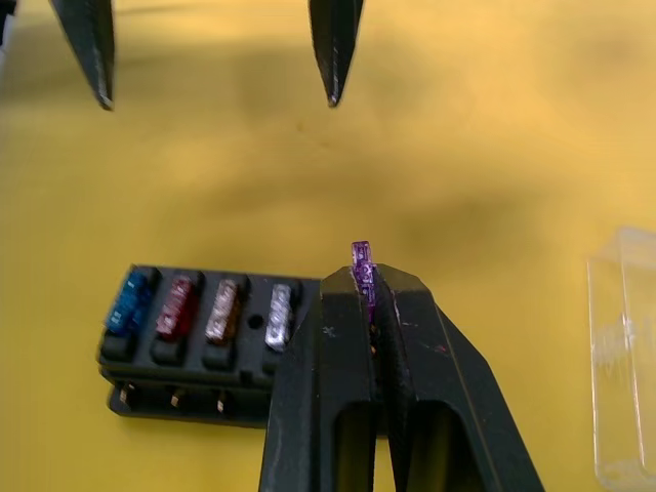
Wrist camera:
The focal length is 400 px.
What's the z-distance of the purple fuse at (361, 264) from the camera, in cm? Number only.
10.5
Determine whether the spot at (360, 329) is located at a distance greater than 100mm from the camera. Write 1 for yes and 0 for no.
0
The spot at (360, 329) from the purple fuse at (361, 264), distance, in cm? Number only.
3.8
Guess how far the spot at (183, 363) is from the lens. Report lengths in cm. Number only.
11.4
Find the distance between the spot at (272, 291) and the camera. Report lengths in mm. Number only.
128
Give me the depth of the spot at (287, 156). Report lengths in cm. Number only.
18.5
